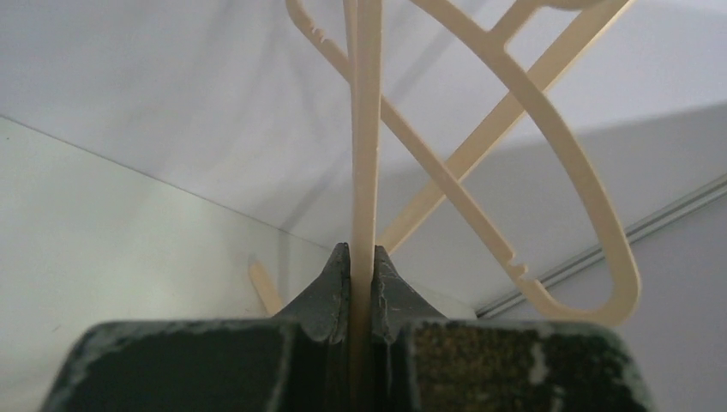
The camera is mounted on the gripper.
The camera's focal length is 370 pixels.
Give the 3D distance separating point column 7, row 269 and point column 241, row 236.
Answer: Approx. 28.9 centimeters.
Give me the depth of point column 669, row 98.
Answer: Approx. 55.5 centimeters.
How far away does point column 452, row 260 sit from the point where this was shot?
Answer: Approx. 84.2 centimeters.
